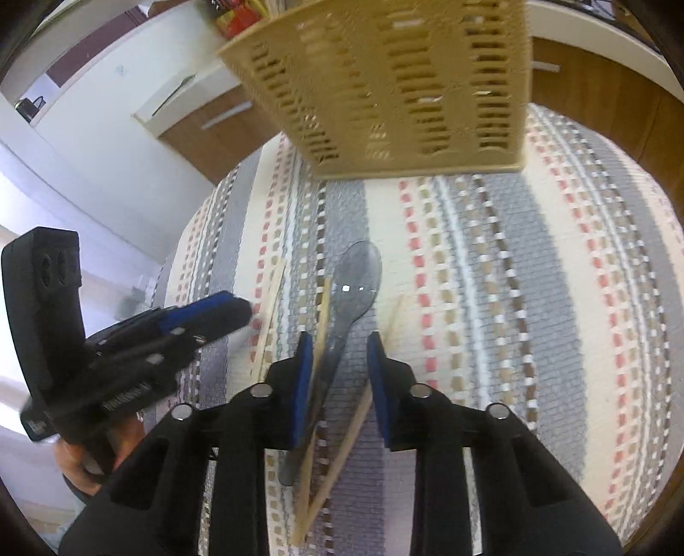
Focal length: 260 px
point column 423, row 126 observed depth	14.2 centimetres
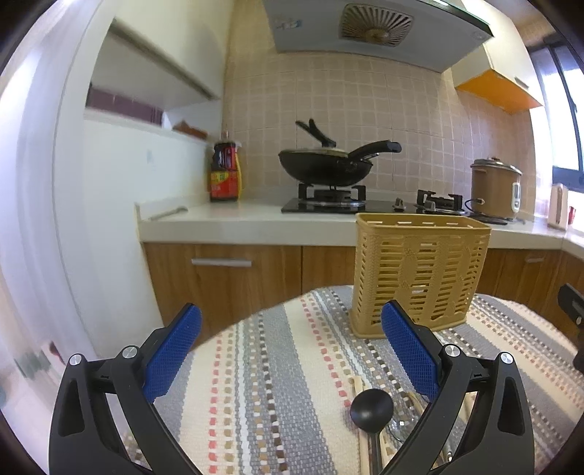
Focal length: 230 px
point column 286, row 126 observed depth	92.1 centimetres
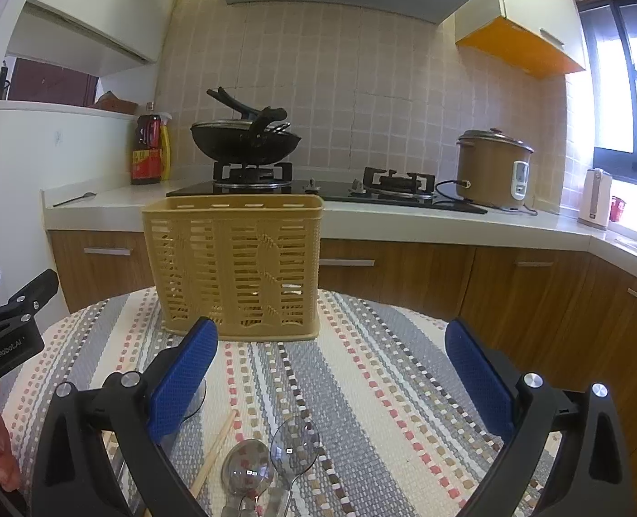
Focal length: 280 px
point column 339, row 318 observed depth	33.5 centimetres
